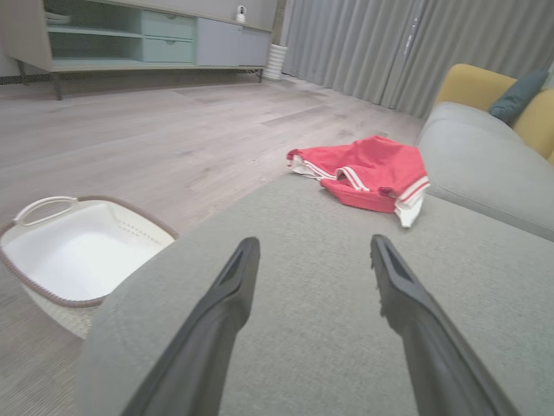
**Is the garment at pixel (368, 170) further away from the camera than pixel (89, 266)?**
no

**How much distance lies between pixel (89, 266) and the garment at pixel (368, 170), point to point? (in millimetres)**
The distance is about 590 millimetres.

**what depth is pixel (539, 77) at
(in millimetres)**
Maybe 1760 millimetres.

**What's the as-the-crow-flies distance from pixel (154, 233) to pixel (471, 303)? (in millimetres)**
About 602 millimetres, straight-line.

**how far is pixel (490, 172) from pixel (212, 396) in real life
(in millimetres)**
roughly 888 millimetres

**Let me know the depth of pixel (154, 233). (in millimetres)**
Approximately 643 millimetres.

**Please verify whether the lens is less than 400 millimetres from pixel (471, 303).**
yes

